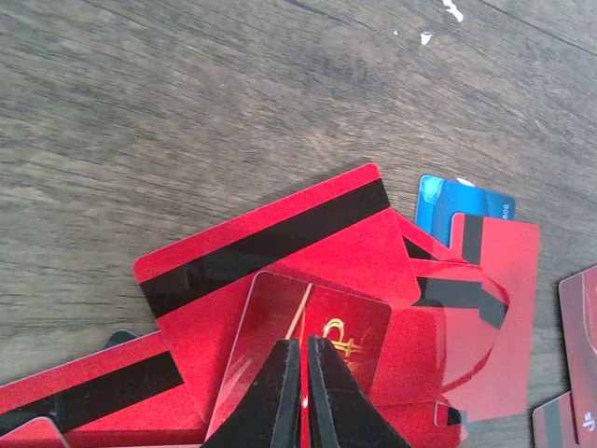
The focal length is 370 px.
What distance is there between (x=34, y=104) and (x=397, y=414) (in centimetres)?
15.2

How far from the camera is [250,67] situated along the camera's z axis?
113 mm

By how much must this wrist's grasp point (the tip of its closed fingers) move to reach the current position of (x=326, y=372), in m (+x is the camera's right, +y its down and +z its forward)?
(0.004, -0.006, -0.024)

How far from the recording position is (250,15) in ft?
0.368

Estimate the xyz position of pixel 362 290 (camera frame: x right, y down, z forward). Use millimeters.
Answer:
(21, 22, 126)

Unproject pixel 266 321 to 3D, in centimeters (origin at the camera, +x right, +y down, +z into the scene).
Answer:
(-1.1, 2.9, 11.2)

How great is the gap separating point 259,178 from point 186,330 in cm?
5.0

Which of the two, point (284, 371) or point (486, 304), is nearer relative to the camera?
point (284, 371)

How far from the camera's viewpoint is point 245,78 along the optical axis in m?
0.112

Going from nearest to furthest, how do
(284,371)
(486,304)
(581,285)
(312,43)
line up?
(284,371), (312,43), (486,304), (581,285)

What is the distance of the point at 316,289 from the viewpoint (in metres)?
0.119

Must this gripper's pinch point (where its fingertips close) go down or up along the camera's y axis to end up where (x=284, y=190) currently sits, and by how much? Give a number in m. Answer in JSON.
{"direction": "up", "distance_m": 0.046}

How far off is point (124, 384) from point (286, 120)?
9.1 centimetres

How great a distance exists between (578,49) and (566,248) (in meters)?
0.096

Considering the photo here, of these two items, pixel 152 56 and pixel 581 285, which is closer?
pixel 152 56

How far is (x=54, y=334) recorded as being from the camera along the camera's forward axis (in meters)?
0.095

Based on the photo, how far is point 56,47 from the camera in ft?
0.305

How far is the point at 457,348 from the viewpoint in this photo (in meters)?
0.146

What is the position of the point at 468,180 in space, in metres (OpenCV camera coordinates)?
(0.068, -0.019, 0.149)

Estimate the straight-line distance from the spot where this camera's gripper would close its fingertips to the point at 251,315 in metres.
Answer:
0.024

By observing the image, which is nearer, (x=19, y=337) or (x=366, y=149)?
(x=19, y=337)

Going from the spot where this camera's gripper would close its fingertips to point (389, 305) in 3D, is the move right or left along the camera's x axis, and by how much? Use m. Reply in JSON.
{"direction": "right", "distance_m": 0.031}

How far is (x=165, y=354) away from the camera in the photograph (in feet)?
0.339

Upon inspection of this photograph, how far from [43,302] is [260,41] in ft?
0.317

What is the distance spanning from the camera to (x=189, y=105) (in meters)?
0.106

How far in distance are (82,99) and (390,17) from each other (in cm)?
10.6

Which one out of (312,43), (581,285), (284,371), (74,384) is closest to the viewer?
(284,371)
